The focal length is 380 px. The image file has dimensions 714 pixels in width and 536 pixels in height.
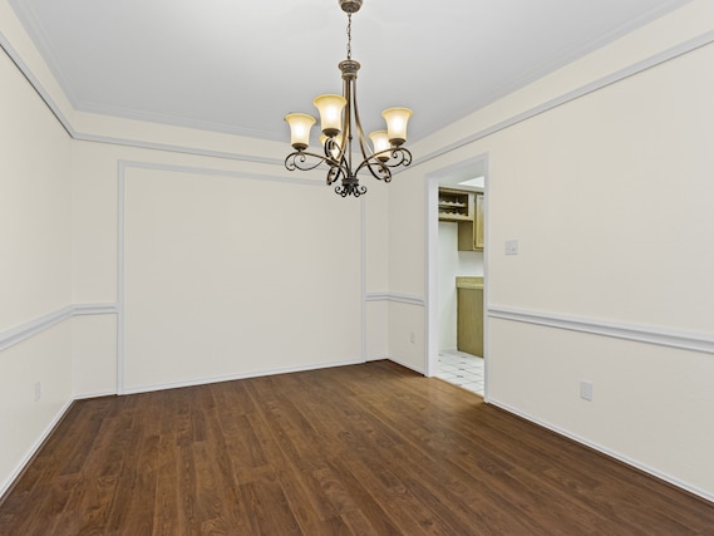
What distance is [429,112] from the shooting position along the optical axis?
347 centimetres

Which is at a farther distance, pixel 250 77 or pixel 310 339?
pixel 310 339

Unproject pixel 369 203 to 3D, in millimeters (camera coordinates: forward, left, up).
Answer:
(4697, -160, 794)

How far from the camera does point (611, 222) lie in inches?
92.5

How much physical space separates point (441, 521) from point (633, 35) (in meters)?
2.88

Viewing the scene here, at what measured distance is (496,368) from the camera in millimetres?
3208

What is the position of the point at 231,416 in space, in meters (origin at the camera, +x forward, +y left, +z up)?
(3.03, 1.00, -1.18)

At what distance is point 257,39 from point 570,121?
7.04 feet

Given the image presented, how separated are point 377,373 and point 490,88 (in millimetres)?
2988

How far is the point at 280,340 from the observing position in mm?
4209

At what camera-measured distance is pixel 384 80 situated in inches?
114

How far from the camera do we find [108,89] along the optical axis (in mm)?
3030

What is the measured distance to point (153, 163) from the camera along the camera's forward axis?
3.64 m

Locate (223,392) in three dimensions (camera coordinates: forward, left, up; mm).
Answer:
(3588, 1252, -1173)

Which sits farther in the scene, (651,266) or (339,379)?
(339,379)

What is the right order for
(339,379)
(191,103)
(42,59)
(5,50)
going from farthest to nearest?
(339,379) > (191,103) > (42,59) > (5,50)

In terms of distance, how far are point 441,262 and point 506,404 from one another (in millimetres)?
2684

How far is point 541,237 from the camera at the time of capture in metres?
2.81

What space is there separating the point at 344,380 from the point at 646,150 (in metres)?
3.13

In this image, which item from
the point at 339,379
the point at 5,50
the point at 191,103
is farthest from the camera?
the point at 339,379

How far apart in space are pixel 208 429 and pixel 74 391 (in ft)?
5.00

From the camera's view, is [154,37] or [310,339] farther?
[310,339]

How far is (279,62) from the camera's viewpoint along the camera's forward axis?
2.63m
